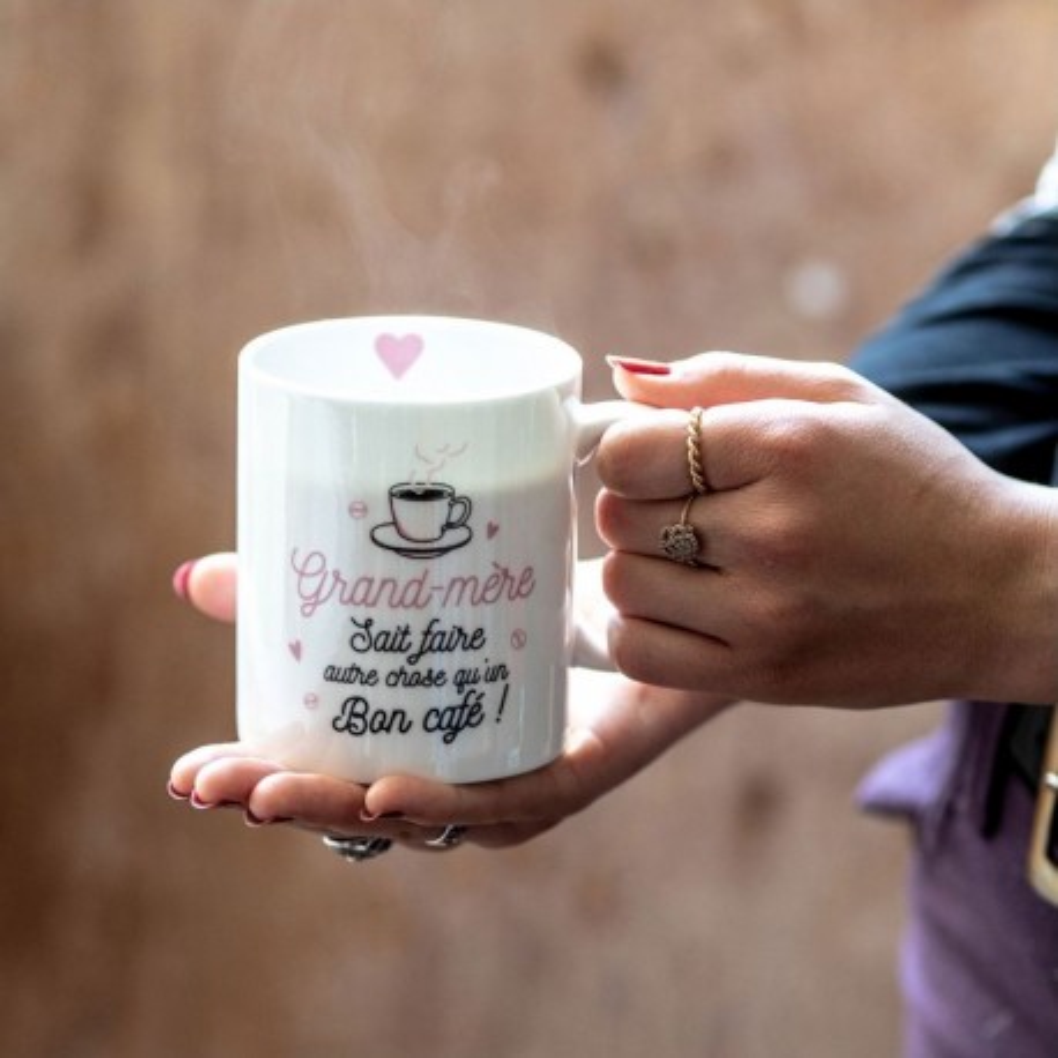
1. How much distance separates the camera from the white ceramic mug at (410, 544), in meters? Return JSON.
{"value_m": 0.621}
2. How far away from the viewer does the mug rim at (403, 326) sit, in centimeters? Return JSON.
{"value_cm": 68.2}
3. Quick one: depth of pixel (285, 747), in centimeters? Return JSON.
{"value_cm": 65.0}
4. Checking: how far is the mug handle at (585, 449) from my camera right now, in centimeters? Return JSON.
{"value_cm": 65.8}
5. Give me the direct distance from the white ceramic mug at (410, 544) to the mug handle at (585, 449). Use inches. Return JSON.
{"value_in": 2.4}
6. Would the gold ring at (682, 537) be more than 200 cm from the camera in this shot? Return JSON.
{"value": false}
